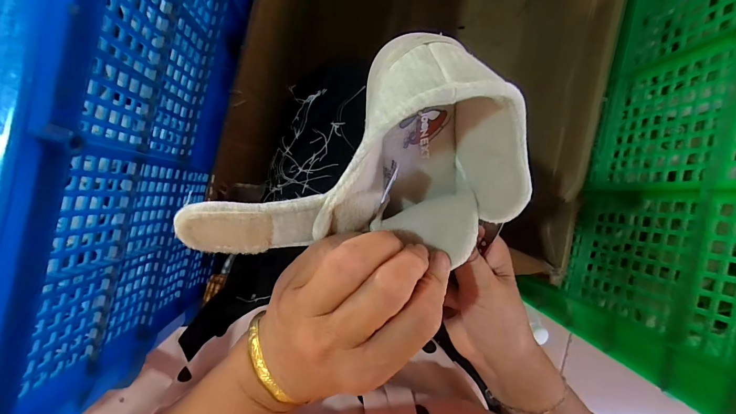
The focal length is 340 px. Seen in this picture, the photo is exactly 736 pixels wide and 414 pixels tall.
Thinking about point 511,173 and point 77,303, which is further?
point 77,303

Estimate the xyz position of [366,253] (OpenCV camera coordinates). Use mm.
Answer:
(-1, 20, 145)

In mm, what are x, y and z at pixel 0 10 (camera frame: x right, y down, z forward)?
(-175, -94, 161)

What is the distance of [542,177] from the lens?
0.545 m

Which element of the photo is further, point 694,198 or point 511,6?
point 511,6

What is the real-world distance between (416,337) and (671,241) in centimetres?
36.2

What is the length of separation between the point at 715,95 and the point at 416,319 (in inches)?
16.20

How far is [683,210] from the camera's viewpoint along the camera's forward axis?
350mm

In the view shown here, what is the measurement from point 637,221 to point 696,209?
0.073 meters

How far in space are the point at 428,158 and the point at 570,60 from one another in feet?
1.616

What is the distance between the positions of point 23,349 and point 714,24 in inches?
26.56

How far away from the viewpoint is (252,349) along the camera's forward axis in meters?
0.199

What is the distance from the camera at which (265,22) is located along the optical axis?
446 millimetres

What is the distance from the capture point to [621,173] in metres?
0.439

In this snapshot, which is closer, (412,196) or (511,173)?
(511,173)

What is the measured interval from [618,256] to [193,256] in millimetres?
555

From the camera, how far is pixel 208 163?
420mm

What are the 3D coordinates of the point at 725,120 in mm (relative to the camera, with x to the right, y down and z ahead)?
(345, -83, 325)

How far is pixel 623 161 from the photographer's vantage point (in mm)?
439

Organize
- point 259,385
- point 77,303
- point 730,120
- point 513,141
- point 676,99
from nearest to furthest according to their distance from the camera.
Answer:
point 513,141 → point 259,385 → point 77,303 → point 730,120 → point 676,99

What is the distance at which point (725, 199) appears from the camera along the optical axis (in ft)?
1.026

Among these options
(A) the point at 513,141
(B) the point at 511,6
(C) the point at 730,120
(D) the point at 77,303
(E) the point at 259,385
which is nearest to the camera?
(A) the point at 513,141

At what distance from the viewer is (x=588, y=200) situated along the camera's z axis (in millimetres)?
480
